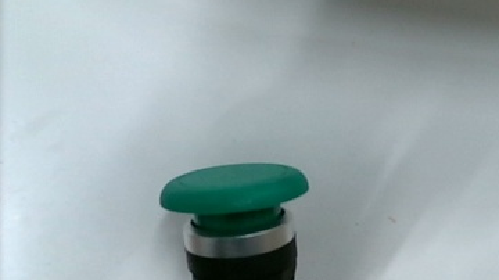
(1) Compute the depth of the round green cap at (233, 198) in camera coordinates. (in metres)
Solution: 0.139 m
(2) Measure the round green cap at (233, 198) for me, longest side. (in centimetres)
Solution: 3.8 cm
